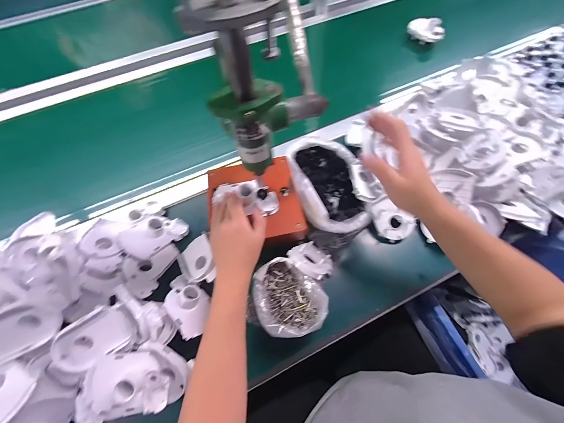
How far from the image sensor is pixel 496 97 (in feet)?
1.672

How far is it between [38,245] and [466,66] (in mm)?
891

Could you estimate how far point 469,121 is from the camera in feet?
1.436

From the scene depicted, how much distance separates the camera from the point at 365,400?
316 mm

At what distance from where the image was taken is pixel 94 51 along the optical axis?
1.281m

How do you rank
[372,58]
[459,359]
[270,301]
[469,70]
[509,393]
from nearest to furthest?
1. [509,393]
2. [270,301]
3. [459,359]
4. [469,70]
5. [372,58]

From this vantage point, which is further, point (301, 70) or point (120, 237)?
point (120, 237)

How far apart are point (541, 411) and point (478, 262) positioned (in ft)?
0.478

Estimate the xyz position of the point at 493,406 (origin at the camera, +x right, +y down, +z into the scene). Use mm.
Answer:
(193, 178, 224)

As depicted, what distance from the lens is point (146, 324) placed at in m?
0.332

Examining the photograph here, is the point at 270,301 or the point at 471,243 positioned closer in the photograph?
the point at 471,243

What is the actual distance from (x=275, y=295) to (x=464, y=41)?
1313mm

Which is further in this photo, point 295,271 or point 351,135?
point 351,135

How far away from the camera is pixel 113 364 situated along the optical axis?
0.319m

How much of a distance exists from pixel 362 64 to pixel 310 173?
973 millimetres

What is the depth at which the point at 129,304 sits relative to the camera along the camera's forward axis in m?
0.334

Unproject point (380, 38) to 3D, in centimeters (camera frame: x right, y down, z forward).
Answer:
(44.3, -77.8, 110.2)

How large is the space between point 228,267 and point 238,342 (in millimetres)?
97

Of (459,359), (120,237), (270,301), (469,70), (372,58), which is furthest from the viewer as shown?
(372,58)

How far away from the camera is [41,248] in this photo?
357mm

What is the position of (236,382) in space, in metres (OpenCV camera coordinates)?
(-0.055, 0.208, 0.299)

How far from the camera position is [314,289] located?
14.21 inches

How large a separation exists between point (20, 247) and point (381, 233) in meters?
0.578
